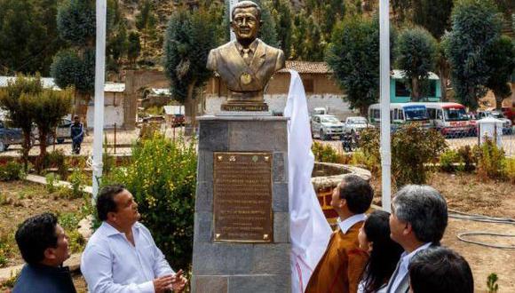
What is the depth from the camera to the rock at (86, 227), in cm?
775.8
